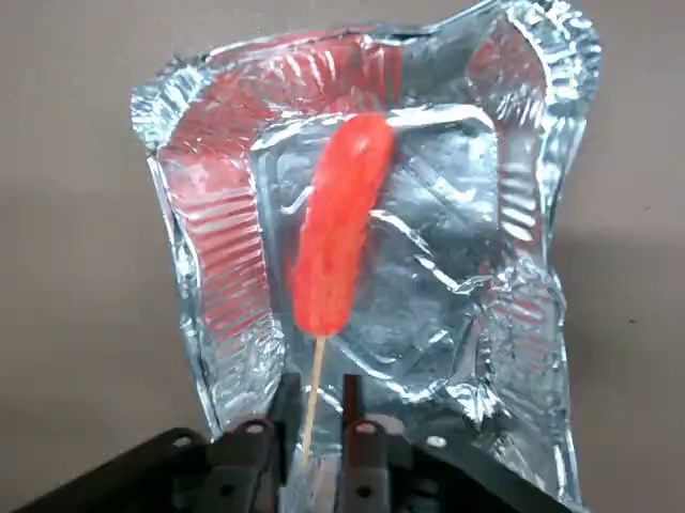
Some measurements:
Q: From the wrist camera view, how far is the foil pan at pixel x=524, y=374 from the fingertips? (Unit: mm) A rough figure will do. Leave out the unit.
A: 81
